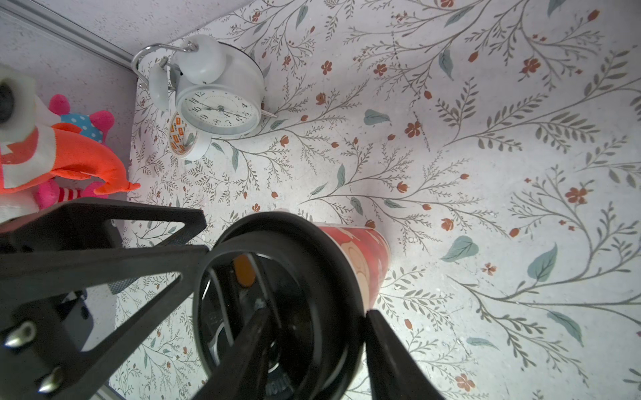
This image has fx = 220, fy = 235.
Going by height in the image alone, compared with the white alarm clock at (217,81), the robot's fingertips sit lower.
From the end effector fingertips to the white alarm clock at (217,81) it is 25.4 cm.
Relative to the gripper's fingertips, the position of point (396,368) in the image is lower.
